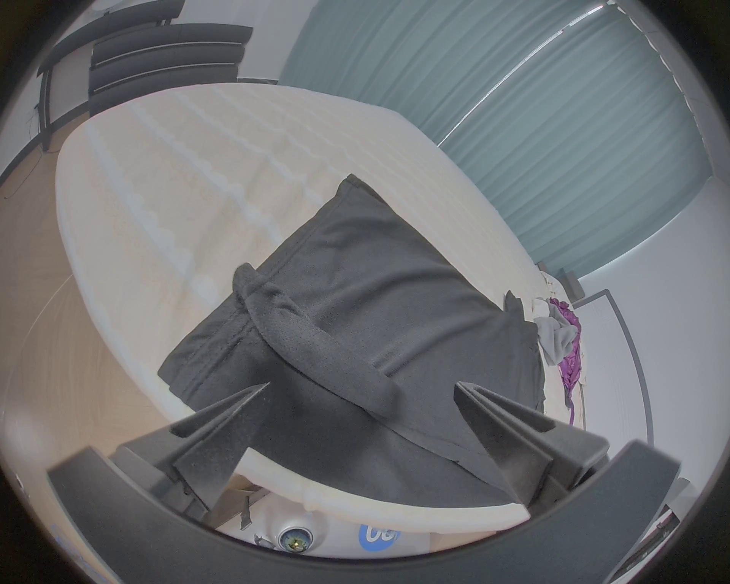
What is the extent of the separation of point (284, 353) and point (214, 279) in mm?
75

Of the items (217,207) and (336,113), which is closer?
(217,207)

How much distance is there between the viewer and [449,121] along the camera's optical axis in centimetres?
105.6

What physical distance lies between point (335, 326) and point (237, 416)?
0.100 m

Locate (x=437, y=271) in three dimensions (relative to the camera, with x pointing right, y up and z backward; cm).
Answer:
(10.3, 2.9, -26.6)

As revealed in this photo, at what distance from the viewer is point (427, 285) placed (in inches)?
9.61

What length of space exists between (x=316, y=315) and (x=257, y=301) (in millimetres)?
45

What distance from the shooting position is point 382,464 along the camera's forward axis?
0.130m

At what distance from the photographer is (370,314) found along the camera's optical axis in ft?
0.591

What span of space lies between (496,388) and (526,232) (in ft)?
5.551

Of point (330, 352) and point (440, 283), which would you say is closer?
point (330, 352)

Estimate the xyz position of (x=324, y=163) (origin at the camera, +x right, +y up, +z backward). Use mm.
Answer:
(-58, 186, -252)

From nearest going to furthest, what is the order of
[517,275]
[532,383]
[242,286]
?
[242,286] < [532,383] < [517,275]

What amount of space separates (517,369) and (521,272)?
1.833ft

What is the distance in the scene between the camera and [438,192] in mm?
468

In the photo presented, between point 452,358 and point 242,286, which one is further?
point 452,358

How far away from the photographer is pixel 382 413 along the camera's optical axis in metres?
0.145

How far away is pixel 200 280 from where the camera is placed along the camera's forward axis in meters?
0.116

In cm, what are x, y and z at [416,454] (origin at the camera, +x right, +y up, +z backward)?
(4.8, -15.0, -14.7)

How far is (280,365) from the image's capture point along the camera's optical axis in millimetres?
121

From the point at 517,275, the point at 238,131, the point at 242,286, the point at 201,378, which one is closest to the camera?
the point at 201,378

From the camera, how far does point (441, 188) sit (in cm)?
51.2

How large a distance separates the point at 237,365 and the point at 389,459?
0.139 m
